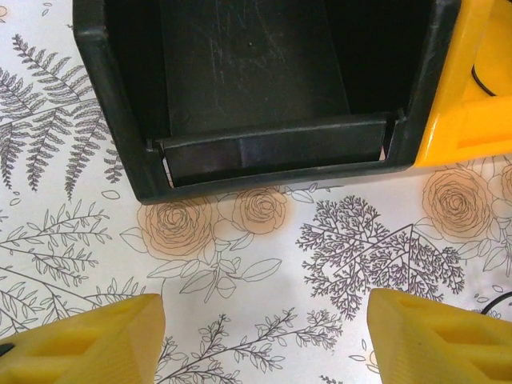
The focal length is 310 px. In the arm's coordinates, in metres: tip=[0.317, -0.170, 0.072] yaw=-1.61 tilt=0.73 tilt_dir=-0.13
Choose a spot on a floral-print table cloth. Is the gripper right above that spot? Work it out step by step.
Floral-print table cloth: at (264, 240)
Going straight down, the gripper lands at: (254, 296)
Error right in the picture ≈ 0.005 m
Error up in the picture ≈ 0.026 m
Picture right, in the arm's axes = (cos(yaw), sin(yaw)) = (cos(-1.61), sin(-1.61)) = (-0.039, -0.999)
Picture up, in the arm's axes = (-sin(yaw), cos(yaw)) = (0.999, -0.039)
Move = error right · picture right + error up · picture up = 0.005 · (-0.039, -0.999) + 0.026 · (0.999, -0.039) = (0.026, -0.006) m
Target = tip + move = (0.317, -0.170) + (0.026, -0.006) = (0.343, -0.176) m
Length of the move = √(0.026² + (-0.006)²) = 0.027 m
Lined up (within 0.02 m)? 0.027 ≥ 0.02, so no
